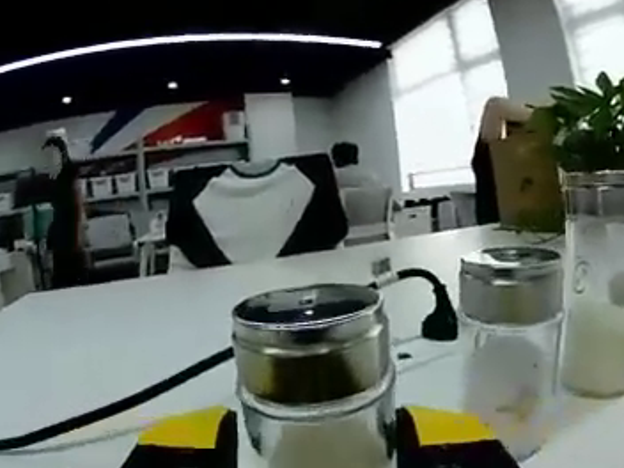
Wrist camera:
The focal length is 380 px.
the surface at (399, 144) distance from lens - 4.12 m.
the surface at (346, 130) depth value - 5.17 m.
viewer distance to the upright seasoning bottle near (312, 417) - 0.08 m.
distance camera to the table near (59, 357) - 0.29 m.
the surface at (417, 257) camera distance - 0.67 m.
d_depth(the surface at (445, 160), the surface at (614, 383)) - 3.33 m.
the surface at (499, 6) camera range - 2.34 m.
